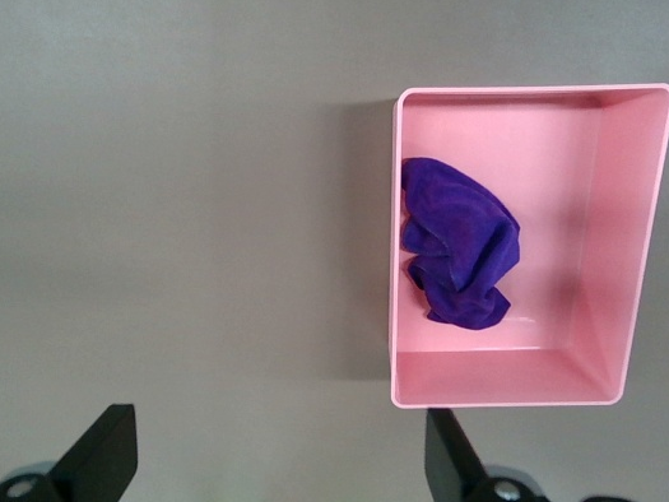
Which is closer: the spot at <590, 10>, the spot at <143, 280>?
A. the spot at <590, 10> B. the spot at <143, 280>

A

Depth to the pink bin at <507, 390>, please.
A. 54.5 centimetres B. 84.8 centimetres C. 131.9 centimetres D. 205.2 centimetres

A

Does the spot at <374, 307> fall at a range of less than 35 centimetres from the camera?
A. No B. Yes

A

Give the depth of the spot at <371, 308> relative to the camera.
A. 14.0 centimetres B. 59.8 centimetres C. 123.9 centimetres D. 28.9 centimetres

B

